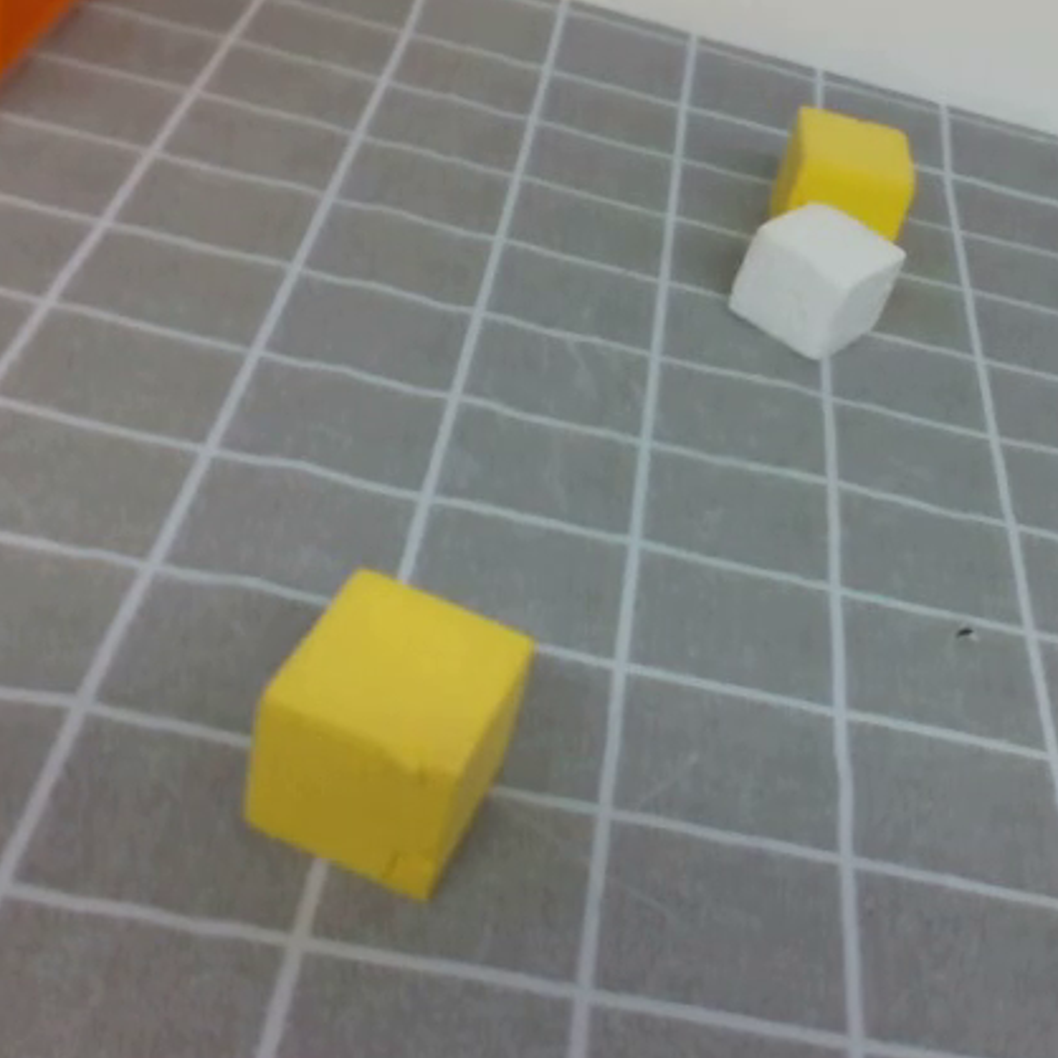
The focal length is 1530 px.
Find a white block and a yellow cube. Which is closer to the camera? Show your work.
White block: at (818, 277), depth ≈ 42.3 cm
Yellow cube: at (385, 720), depth ≈ 25.4 cm
Compare the depths: 25.4 < 42.3
Closer: yellow cube
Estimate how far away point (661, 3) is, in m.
0.583
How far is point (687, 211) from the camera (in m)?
0.485
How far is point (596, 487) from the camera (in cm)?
37.0
